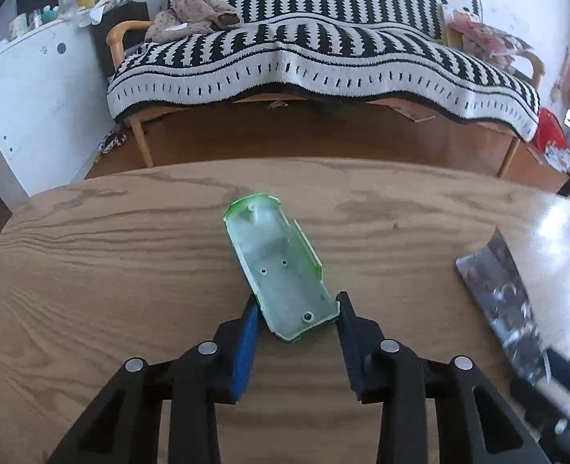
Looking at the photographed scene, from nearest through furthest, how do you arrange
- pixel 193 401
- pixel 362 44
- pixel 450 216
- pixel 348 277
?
pixel 193 401 < pixel 348 277 < pixel 450 216 < pixel 362 44

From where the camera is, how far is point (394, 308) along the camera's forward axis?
0.126 metres

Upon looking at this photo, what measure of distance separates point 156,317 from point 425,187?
0.718 feet

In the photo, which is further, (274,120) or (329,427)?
(274,120)

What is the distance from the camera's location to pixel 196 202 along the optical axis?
0.183 meters

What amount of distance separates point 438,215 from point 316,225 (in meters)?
0.096

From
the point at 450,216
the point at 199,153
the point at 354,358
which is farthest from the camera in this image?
the point at 199,153

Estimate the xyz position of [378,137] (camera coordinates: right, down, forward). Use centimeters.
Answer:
(43.2, -44.4, 105.3)

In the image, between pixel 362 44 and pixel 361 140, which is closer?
pixel 362 44

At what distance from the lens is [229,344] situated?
0.084m

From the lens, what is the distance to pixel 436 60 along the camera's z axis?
0.520m

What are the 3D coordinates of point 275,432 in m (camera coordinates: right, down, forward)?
(-0.006, 0.095, 0.091)

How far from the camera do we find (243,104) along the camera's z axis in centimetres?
125.5

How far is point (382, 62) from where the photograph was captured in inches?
21.80

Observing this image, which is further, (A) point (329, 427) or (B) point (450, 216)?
(B) point (450, 216)

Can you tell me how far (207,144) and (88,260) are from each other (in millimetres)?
1018

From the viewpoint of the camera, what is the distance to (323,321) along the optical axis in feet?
0.357

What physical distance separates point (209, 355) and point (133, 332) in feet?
0.278

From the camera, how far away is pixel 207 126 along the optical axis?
3.803 ft

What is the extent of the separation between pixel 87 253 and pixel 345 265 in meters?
0.201

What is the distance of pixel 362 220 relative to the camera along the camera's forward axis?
164mm

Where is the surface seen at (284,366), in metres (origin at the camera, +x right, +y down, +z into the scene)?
(-0.001, 0.067, 0.112)

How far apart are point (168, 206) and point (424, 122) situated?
56.72 inches
